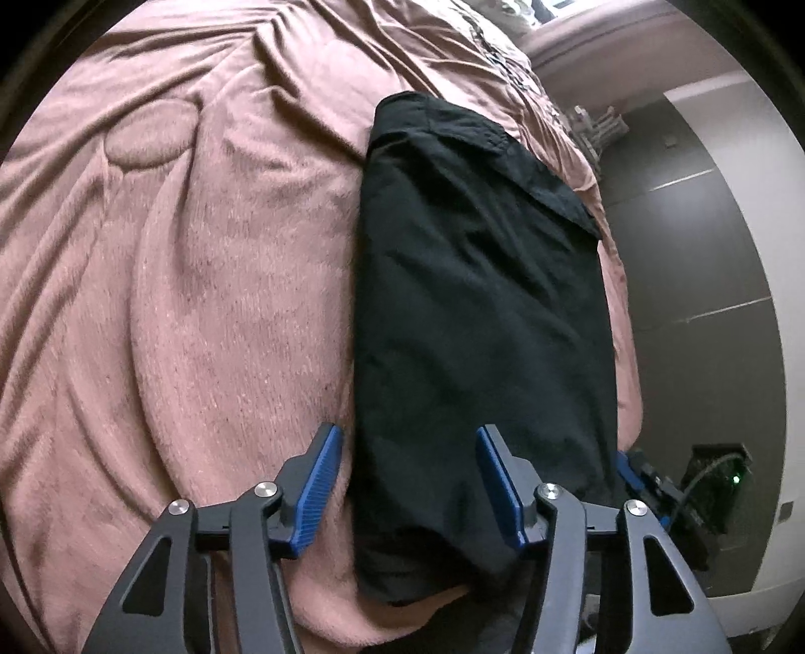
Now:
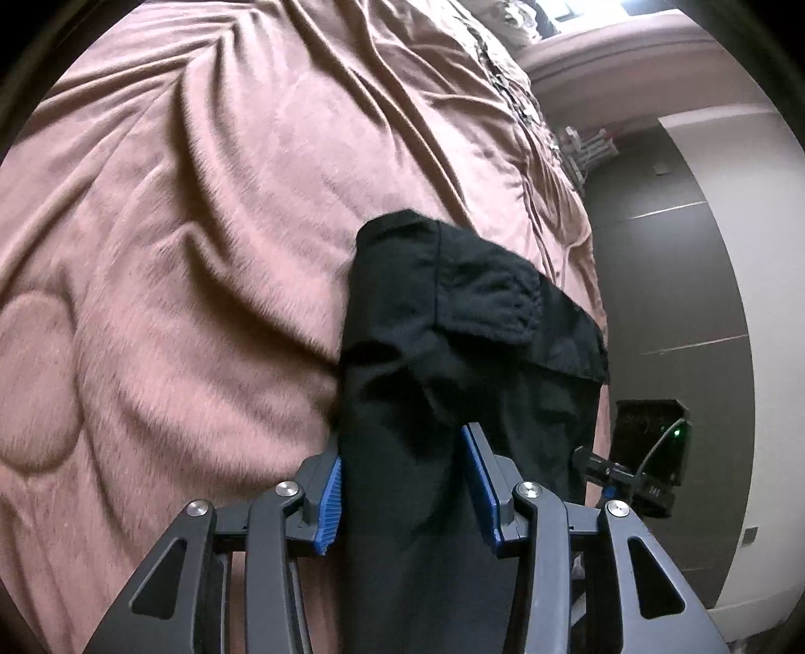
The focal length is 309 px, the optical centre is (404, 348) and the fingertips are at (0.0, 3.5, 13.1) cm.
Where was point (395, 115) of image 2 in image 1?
[400, 66]
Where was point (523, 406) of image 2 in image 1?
[513, 211]
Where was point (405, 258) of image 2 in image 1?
[406, 107]
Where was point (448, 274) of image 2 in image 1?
[434, 114]
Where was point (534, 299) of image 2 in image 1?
[501, 137]
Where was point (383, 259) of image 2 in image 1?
[392, 109]
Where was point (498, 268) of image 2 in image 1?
[469, 117]
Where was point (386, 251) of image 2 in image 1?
[394, 106]
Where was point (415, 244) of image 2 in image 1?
[413, 102]
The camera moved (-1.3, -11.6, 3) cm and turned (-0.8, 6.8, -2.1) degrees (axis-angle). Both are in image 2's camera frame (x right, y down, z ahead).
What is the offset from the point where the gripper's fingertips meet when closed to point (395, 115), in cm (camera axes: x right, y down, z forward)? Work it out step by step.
Same point in image 1: (400, 66)
Lens distortion: too large to triangulate
Depth ≈ 17.0 cm
Right of the camera ≈ -0.6 cm
Down from the camera ≈ -16.3 cm
From the fingertips = (right, down, depth) - fingertips = (-0.6, -16.3, 17.0) - (0.0, 3.5, 13.1) = (-0.6, -19.8, 3.9) cm
Is that point where the fingertips would close? no
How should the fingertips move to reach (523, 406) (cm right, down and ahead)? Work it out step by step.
Same point in image 1: (513, 211)
Lens distortion: too large to triangulate
Depth ≈ 14.6 cm
Right of the camera ≈ 6.0 cm
Down from the camera ≈ 2.9 cm
From the fingertips = (right, down, depth) - fingertips = (6.0, 2.9, 14.6) - (0.0, 3.5, 13.1) = (6.0, -0.6, 1.5) cm
Is that point where the fingertips would close? no
